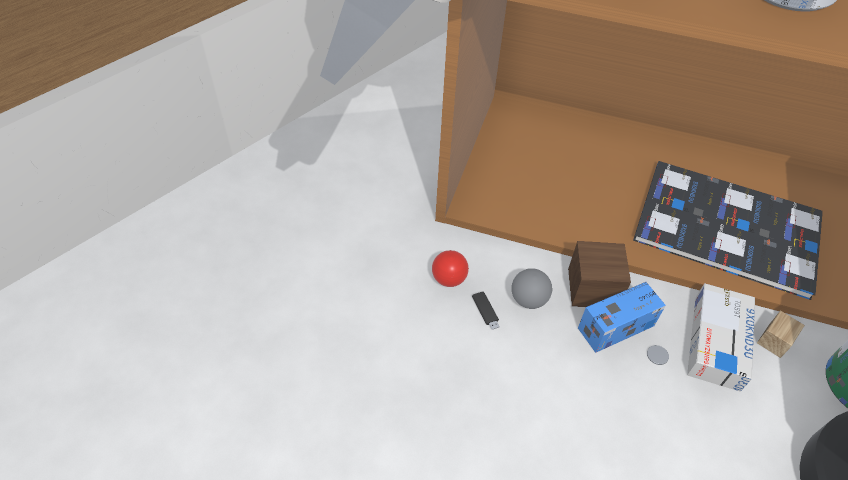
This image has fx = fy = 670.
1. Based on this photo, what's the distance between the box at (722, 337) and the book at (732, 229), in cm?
15 centimetres
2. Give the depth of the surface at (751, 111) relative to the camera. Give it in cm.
75 centimetres
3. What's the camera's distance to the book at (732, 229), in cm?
71 centimetres
